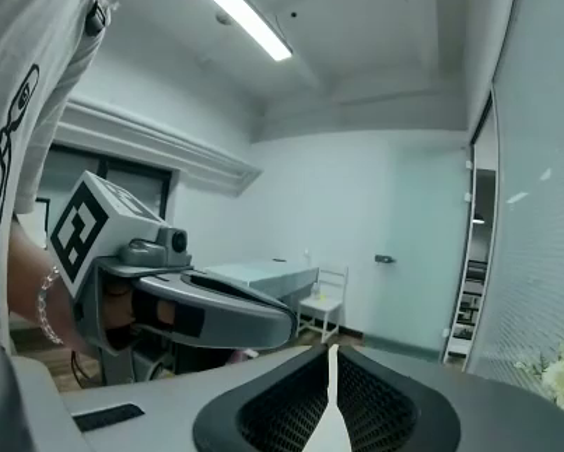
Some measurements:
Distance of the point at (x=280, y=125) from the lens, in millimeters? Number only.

2989

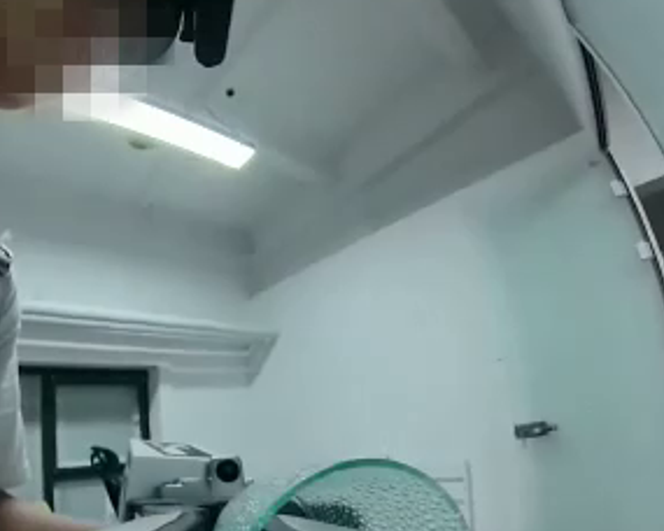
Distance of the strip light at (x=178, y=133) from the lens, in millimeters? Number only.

1834

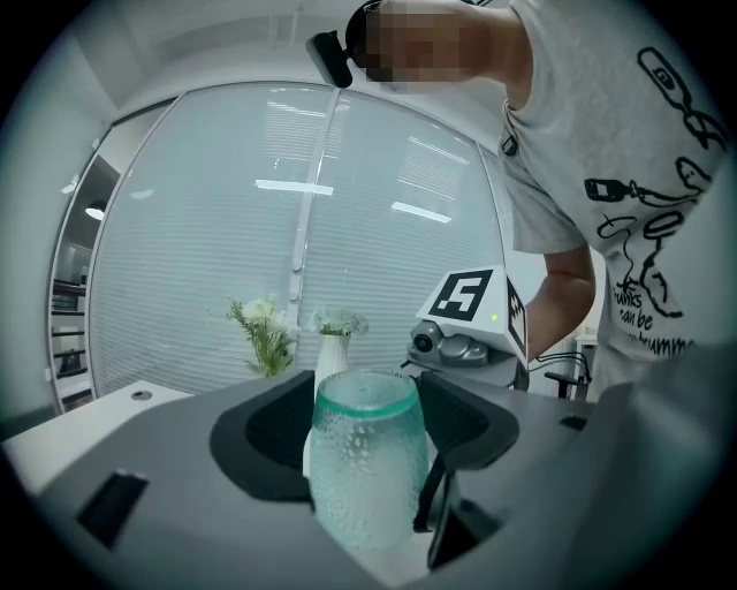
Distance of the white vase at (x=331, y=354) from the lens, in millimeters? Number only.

360

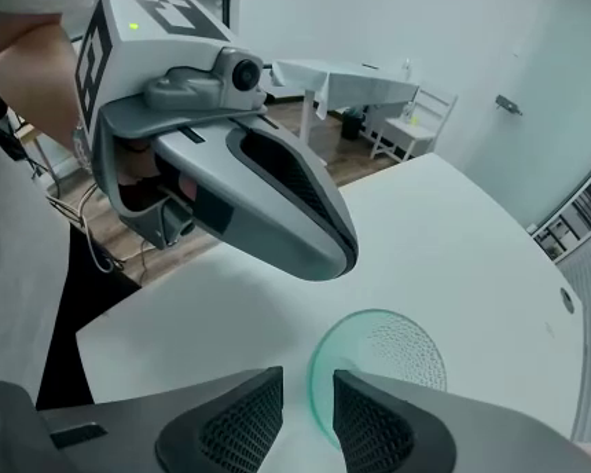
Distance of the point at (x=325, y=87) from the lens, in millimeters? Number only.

1146

